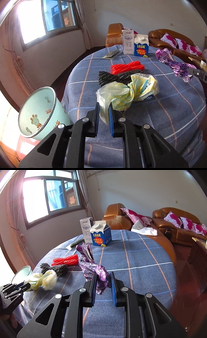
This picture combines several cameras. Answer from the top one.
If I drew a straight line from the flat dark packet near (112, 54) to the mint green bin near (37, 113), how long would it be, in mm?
470 millimeters
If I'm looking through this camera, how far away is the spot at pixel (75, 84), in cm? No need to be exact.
23 centimeters
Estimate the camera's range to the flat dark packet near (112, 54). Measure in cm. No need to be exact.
35 centimeters
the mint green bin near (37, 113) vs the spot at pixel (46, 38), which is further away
the spot at pixel (46, 38)
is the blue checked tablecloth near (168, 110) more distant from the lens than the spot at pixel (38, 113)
no
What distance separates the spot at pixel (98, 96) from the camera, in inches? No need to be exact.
5 inches
